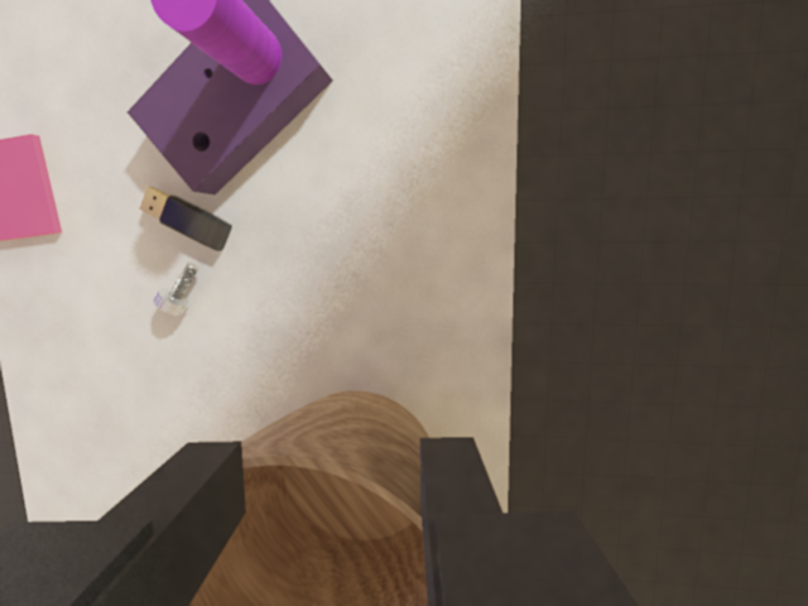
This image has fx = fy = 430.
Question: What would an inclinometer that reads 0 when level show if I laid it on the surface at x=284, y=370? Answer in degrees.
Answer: 0 deg

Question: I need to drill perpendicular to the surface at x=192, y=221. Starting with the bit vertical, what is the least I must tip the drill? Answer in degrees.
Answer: 0 deg

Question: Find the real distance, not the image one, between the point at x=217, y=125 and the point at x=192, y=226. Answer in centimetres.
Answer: 4.8 centimeters

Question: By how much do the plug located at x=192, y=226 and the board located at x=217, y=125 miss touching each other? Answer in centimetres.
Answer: 0.8 centimeters

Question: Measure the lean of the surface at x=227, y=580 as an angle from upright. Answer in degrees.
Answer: 9 deg

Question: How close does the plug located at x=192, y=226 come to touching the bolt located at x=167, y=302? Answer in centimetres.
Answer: 1.0 centimeters

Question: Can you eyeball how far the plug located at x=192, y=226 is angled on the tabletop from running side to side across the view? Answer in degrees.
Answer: 26 deg

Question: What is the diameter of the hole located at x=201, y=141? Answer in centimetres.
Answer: 0.8 centimeters

